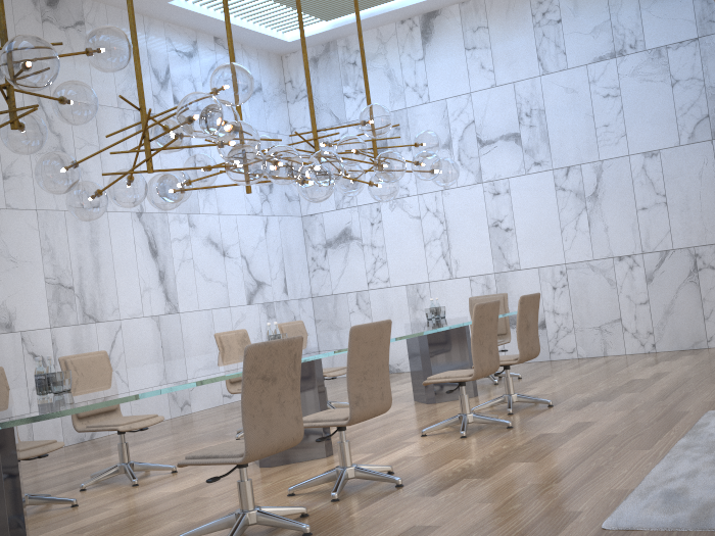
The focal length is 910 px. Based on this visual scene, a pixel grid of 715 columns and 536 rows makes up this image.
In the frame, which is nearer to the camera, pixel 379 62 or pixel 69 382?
pixel 69 382

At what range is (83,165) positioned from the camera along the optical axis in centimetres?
1021

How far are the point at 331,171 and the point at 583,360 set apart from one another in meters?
5.83

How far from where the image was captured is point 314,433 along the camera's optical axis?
6.73 meters

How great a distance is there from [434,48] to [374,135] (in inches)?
223

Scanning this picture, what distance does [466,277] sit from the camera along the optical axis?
12557 mm

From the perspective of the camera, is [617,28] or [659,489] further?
[617,28]

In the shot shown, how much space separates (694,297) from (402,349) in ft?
13.5

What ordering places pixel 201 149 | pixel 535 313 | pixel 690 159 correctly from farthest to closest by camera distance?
1. pixel 201 149
2. pixel 690 159
3. pixel 535 313

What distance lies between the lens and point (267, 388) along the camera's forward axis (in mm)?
4532

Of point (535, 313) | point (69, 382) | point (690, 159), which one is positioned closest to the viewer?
point (69, 382)

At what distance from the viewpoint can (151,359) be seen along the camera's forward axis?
1073 cm

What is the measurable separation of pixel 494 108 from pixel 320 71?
2892 mm

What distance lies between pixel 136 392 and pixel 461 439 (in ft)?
10.2

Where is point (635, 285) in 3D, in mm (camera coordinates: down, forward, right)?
(219, 11374, 3511)

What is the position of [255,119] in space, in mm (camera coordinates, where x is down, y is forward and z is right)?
(-2147, 13167, -1472)

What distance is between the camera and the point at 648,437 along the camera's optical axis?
5910mm

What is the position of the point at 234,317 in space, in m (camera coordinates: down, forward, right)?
(0.66, 12.17, -1.65)

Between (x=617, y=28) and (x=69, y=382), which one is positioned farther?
(x=617, y=28)

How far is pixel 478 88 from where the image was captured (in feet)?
40.5

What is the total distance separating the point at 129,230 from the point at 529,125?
17.5 feet

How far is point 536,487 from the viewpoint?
492 centimetres

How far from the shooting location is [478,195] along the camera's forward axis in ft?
40.7
